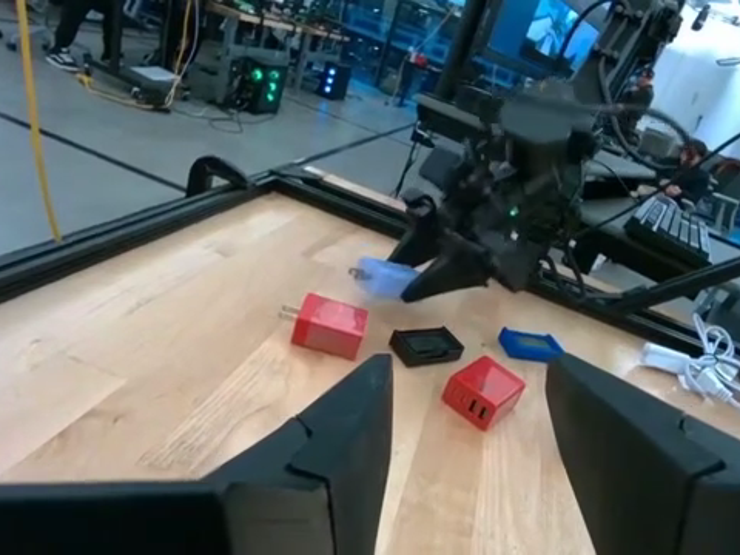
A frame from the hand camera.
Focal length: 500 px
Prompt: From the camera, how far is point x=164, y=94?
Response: 158.6 inches.

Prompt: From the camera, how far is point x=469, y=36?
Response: 41.7 inches.

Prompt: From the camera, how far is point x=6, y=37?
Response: 173.5 inches.

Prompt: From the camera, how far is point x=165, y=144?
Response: 133.0 inches.

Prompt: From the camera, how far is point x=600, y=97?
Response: 19.2 inches.

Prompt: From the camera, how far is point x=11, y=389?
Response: 12.0 inches.

